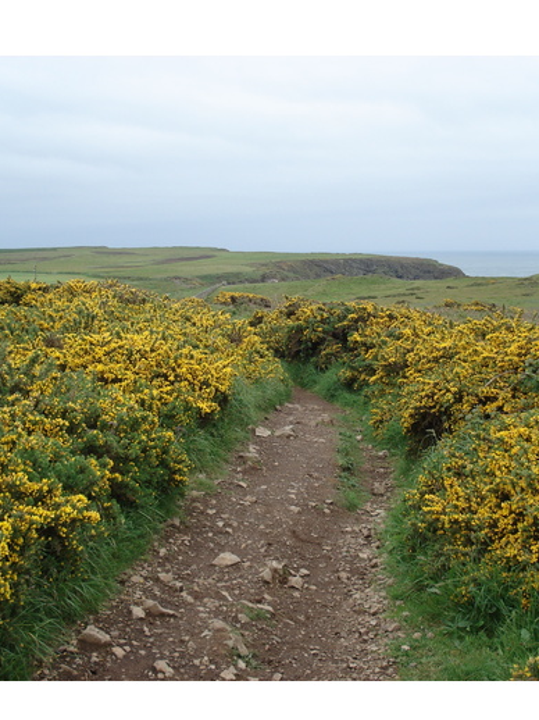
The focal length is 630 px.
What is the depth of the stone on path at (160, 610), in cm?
534.4
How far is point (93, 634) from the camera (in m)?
4.707
